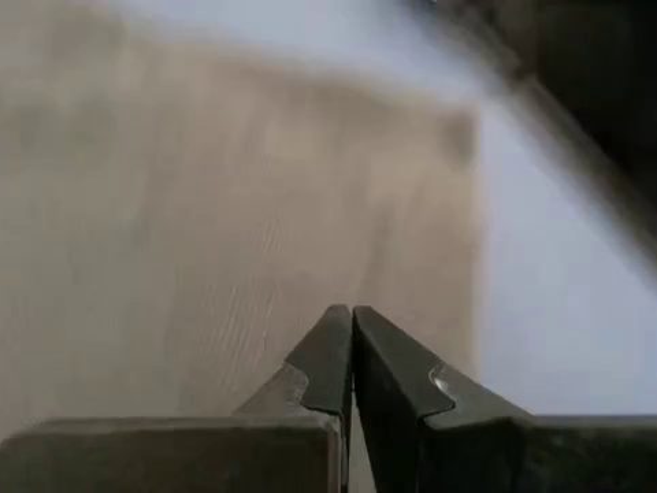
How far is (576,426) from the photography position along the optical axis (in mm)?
36

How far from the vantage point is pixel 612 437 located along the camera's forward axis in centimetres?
3.6

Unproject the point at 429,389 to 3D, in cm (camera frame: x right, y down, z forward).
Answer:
(1.5, 2.1, 6.6)

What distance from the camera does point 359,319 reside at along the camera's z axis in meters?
0.096

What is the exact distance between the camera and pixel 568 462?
3.7 centimetres

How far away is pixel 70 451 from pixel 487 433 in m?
0.037

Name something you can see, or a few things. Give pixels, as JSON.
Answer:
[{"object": "towel", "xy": [141, 247]}]

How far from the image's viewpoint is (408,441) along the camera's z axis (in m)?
0.064

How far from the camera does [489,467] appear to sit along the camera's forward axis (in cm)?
4.2

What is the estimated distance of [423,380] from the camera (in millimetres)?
69

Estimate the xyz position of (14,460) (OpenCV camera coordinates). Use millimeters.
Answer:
(-26, 18, 35)

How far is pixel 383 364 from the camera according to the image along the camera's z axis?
0.075 meters

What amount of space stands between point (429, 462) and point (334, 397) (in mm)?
15

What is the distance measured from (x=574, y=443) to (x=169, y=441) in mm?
33
